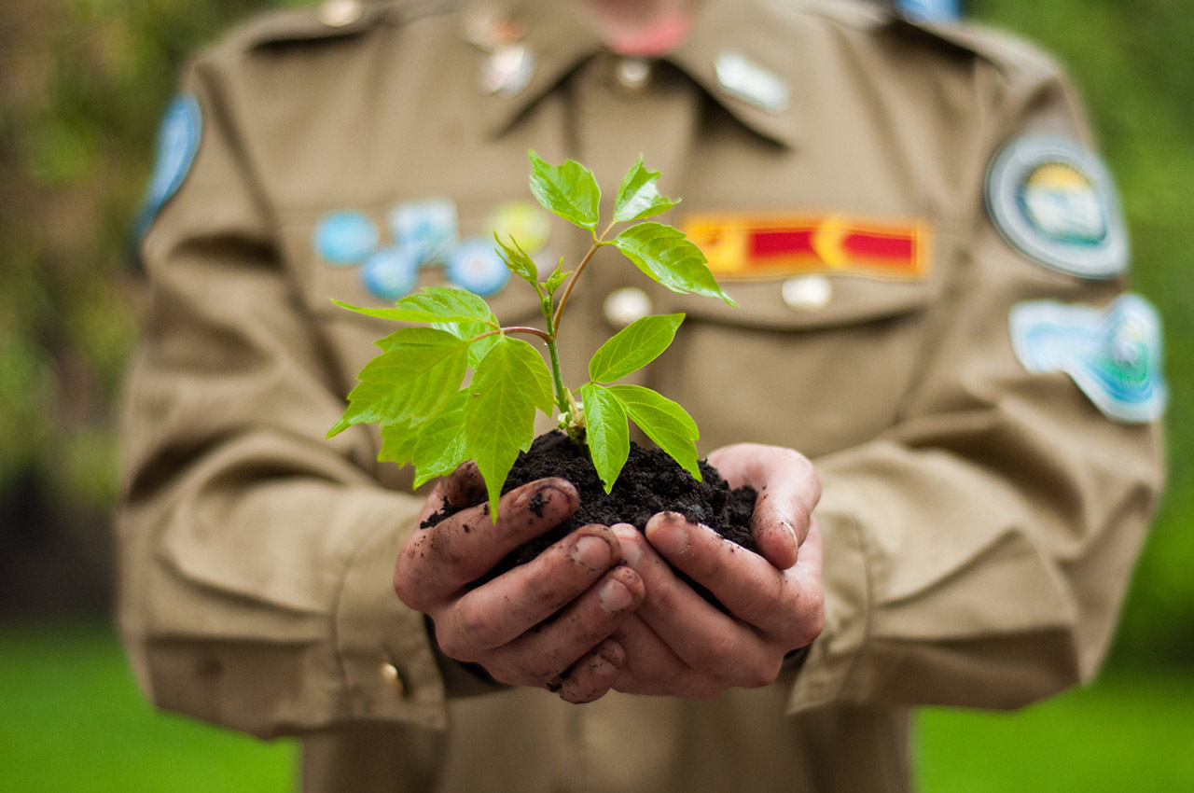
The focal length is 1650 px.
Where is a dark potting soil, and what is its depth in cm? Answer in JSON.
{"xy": [626, 495], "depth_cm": 56.9}
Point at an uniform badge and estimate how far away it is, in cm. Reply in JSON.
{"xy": [807, 246], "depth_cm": 74.1}
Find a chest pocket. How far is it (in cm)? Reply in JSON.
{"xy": [798, 357], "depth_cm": 73.5}
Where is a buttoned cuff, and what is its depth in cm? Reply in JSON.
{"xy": [387, 631], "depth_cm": 63.9}
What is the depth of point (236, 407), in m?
0.716
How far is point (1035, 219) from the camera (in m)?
0.762
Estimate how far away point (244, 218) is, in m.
0.755
